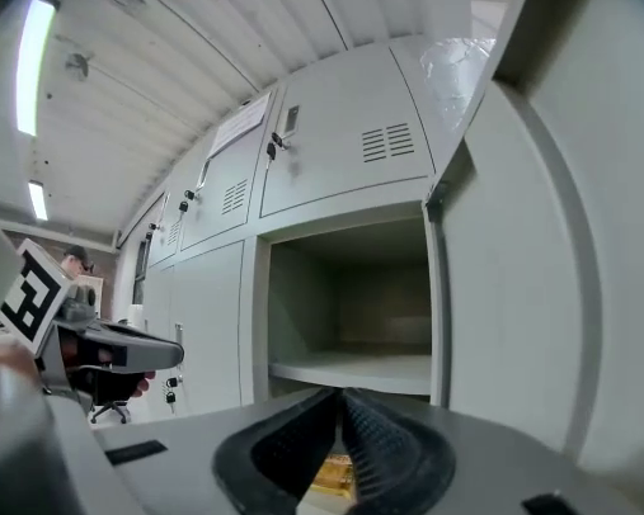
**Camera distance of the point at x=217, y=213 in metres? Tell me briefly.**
The camera is separated from the point at x=217, y=213 by 0.38m.

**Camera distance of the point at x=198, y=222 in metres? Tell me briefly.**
The camera is separated from the point at x=198, y=222 by 0.41m.

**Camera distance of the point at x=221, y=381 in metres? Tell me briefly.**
The camera is separated from the point at x=221, y=381 by 0.27m.

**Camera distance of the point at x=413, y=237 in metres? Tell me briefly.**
The camera is separated from the point at x=413, y=237 by 0.35m.

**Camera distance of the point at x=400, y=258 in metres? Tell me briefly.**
The camera is separated from the point at x=400, y=258 by 0.48m.

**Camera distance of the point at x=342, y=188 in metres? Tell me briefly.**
The camera is separated from the point at x=342, y=188 by 0.25m.

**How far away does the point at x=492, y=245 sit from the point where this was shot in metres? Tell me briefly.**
From the viewpoint of this photo, the point at x=492, y=245 is 0.09m away.

